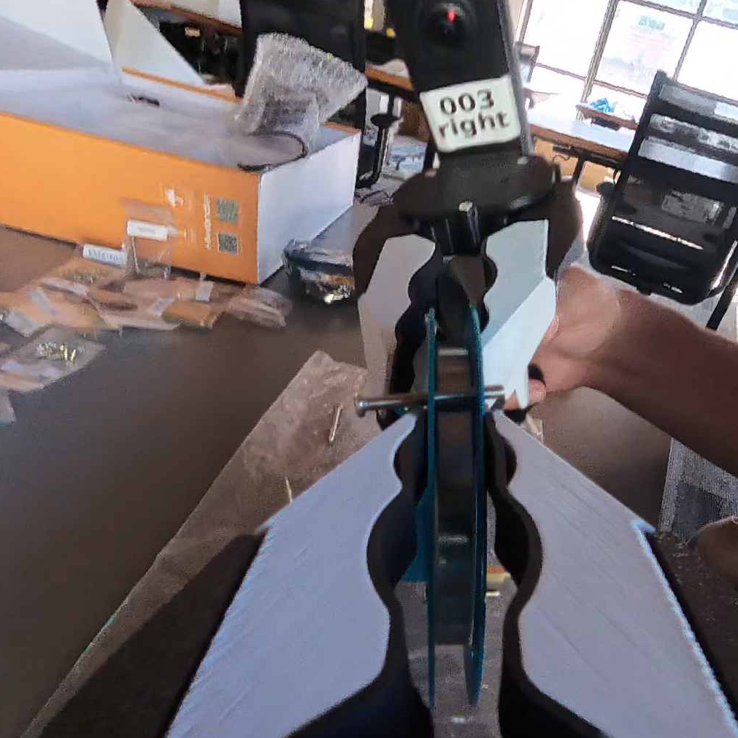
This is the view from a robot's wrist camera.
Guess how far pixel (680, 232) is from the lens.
217.5 centimetres
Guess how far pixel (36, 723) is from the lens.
19.7 centimetres
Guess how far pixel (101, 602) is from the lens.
24.2 centimetres
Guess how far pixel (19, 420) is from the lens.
34.0 centimetres
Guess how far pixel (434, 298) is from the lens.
24.9 centimetres
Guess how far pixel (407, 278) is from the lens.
23.7 centimetres
